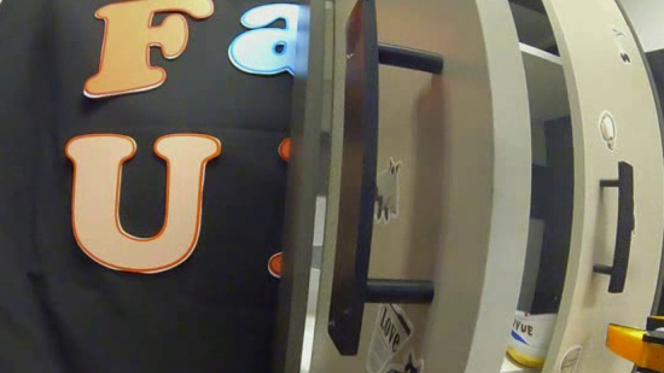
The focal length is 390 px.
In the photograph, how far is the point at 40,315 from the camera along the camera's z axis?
589 millimetres

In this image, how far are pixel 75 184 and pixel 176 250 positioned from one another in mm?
256

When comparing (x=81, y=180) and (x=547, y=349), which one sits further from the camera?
(x=81, y=180)

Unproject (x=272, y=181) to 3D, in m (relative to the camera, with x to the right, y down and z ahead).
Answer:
(-0.111, -0.011, 0.719)

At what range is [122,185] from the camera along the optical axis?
655mm

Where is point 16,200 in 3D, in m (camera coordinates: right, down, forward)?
(-0.611, -0.001, 0.575)

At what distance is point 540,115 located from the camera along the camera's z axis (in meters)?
0.679

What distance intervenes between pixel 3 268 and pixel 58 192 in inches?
8.28

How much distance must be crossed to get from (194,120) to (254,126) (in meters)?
0.115

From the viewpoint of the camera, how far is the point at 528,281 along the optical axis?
694 mm

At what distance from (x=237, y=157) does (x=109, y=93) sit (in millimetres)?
312

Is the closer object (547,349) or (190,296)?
(547,349)

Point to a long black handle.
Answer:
(354,182)

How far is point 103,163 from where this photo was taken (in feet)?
2.114

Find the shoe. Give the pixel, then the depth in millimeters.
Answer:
(530, 339), 395 millimeters

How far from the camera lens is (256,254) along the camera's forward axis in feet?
2.295

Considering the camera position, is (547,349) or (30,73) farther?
(30,73)

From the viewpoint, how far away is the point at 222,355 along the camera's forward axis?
669 millimetres

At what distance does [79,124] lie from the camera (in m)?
0.647
